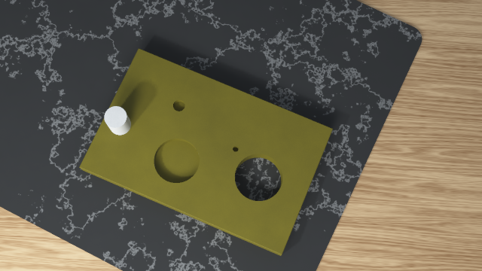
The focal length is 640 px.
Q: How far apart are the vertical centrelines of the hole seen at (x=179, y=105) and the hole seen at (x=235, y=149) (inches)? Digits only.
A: 3
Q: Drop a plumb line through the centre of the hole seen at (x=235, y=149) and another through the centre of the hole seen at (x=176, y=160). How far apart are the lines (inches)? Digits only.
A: 2
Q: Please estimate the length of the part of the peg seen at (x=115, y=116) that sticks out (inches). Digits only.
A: 1
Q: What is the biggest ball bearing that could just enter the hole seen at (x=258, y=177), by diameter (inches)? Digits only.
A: 2
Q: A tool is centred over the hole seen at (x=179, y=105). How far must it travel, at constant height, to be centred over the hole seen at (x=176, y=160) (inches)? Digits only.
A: 2
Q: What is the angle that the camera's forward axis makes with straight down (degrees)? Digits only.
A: 14
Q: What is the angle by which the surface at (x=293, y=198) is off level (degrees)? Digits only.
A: 0
